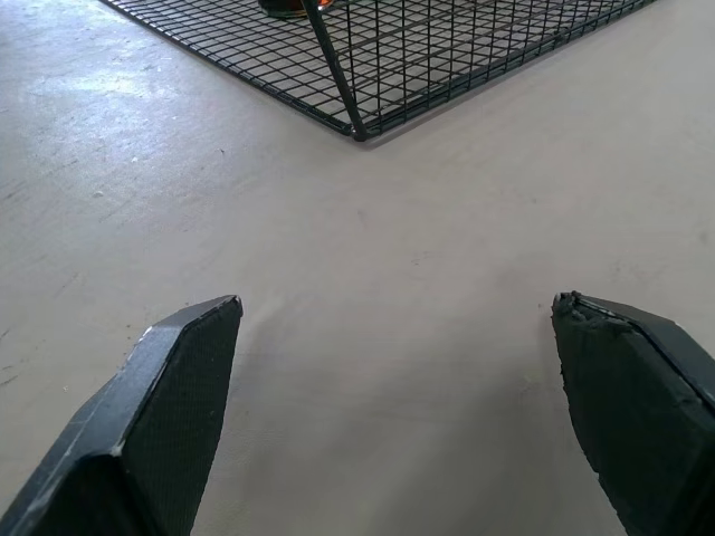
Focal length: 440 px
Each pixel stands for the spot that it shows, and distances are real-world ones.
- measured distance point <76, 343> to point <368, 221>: 9.4 cm
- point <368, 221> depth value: 14.8 cm
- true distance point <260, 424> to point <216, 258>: 6.1 cm
